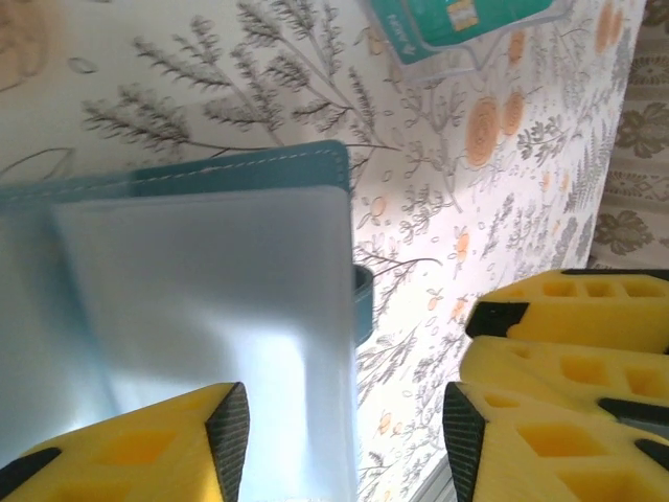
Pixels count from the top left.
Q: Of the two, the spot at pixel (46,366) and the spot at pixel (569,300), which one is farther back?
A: spot at pixel (569,300)
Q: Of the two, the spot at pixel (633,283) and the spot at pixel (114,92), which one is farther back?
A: spot at pixel (633,283)
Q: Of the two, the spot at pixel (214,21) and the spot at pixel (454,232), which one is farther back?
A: spot at pixel (454,232)
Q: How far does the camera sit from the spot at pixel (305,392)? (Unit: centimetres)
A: 13.9
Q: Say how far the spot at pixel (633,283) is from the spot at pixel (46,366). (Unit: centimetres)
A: 16.6
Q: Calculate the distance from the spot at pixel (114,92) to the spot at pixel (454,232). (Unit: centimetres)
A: 19.0
